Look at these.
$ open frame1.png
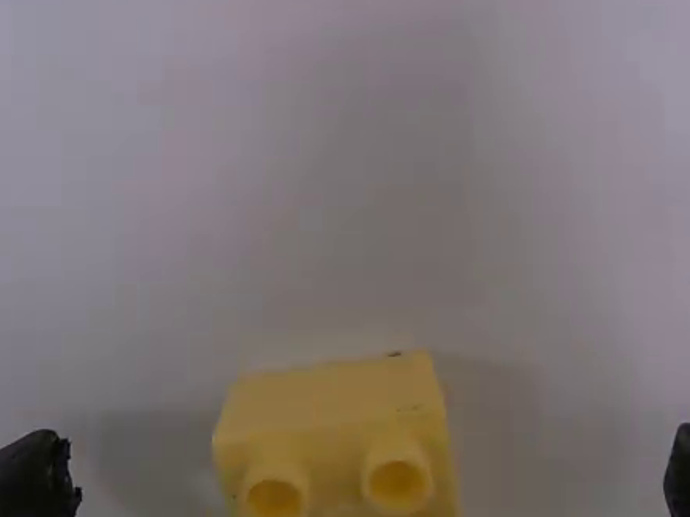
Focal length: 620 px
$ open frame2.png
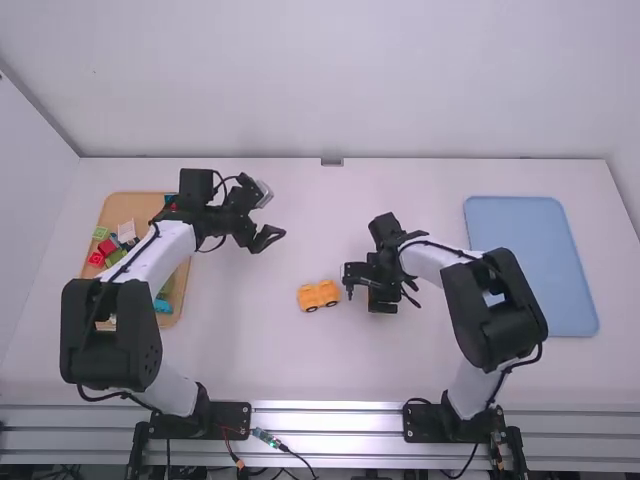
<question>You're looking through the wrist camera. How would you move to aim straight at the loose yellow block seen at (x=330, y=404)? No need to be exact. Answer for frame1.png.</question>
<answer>5 mm to the left and 15 mm up</answer>
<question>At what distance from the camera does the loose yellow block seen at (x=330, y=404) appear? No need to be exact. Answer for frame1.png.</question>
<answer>roughly 85 mm</answer>
